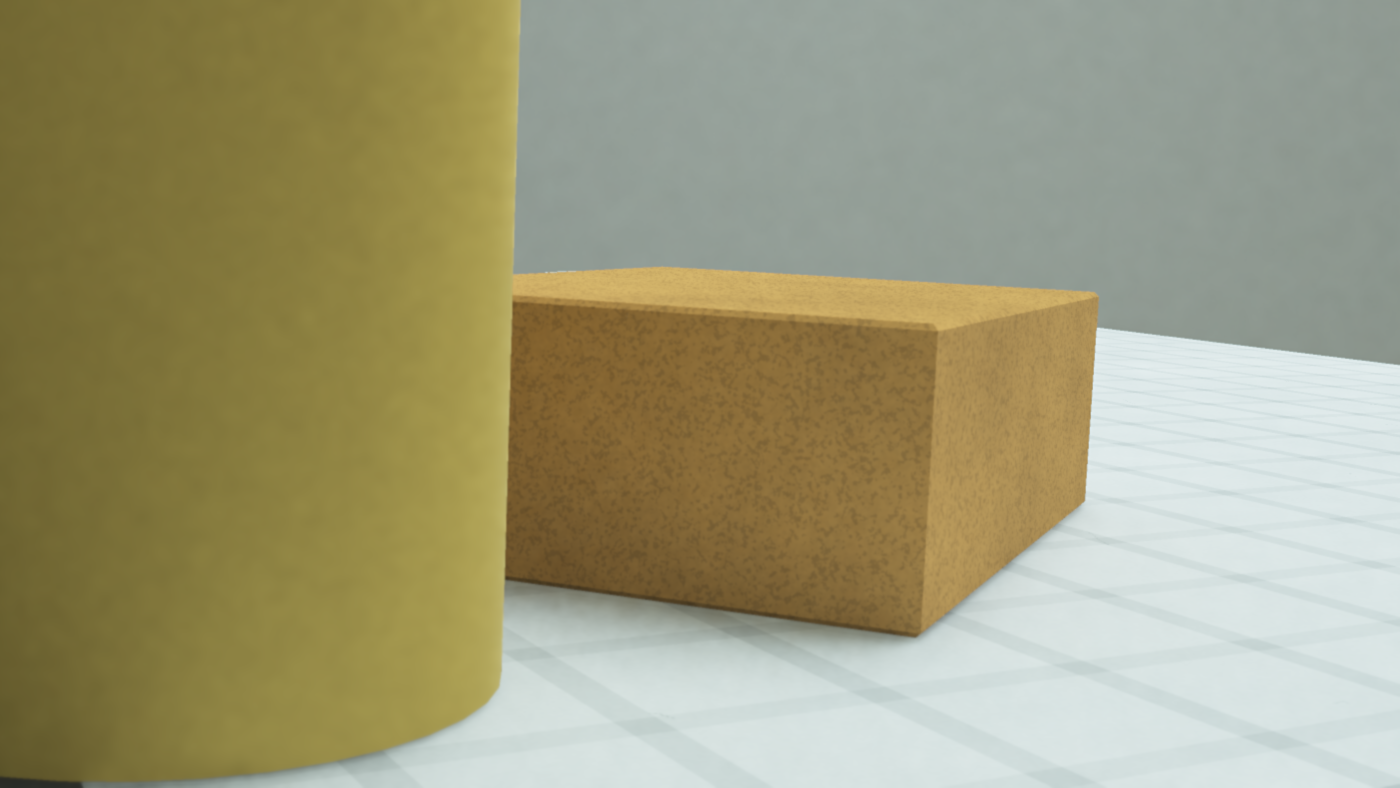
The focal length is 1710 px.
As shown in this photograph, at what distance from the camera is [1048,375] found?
268mm

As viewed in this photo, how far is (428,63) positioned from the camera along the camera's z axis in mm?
155

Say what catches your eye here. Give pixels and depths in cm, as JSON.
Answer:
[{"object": "box", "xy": [791, 438], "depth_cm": 21.2}]

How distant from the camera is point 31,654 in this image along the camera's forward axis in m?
0.146

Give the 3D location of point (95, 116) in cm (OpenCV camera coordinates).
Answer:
(-5.0, -2.3, 14.1)

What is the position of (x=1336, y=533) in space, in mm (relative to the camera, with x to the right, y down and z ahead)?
(108, 24, 291)

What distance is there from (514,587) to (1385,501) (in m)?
0.185

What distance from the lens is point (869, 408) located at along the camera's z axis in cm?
20.8

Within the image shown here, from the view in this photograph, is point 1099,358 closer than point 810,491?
No

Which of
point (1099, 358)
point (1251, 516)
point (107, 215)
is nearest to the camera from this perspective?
point (107, 215)

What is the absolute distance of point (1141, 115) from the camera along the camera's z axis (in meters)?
3.390

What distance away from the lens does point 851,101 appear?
3.386m

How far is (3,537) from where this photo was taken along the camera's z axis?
0.145 meters

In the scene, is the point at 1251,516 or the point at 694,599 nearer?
the point at 694,599

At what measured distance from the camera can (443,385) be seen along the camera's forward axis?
16.0cm

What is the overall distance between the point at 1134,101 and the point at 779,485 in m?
3.339

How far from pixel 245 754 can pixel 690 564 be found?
3.12 inches

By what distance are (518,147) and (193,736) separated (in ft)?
10.840
